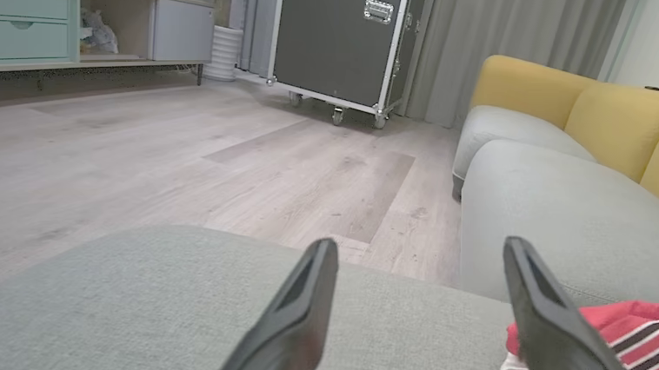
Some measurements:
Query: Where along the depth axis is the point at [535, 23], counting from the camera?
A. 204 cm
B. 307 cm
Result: B. 307 cm
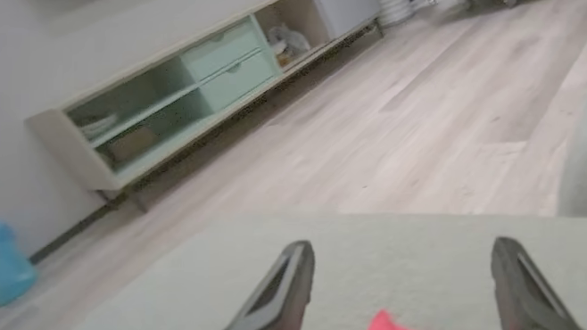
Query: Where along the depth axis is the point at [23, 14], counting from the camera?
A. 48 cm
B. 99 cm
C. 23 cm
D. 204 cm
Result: D. 204 cm
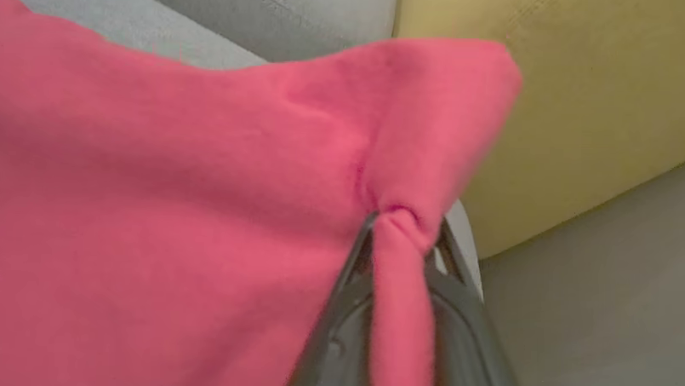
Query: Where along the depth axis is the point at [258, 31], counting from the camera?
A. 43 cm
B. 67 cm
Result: A. 43 cm
